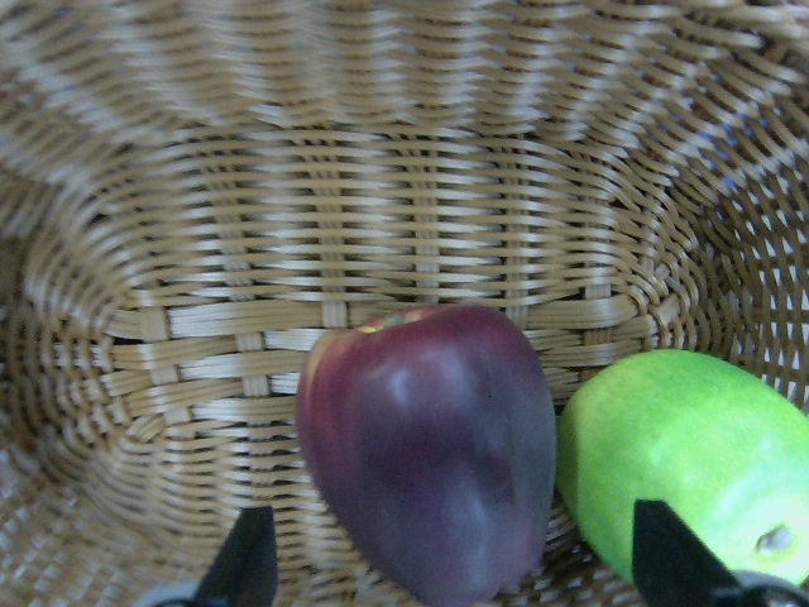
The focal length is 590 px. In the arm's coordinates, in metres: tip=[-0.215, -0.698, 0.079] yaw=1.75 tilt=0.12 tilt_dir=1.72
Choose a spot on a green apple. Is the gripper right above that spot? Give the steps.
Green apple: pixel (678, 426)
Going straight down, the gripper lands at: (451, 516)
Gap right in the image ~ 0.071 m
Gap up in the image ~ 0.018 m
Image right, in the arm's axes = (cos(yaw), sin(yaw)) = (cos(1.75), sin(1.75)) = (-0.178, 0.984)
Image up, in the arm's axes = (-sin(yaw), cos(yaw)) = (-0.984, -0.178)
Move = gap right * image right + gap up * image up = 0.071 * (-0.178, 0.984) + 0.018 * (-0.984, -0.178) = (-0.030, 0.067) m
Target = tip + move = (-0.215, -0.698) + (-0.030, 0.067) = (-0.245, -0.631) m
Distance to move = sqrt((-0.030)**2 + 0.067**2) = 0.073 m
Lined up (within 0.02 m)? 0.073 >= 0.02, so no
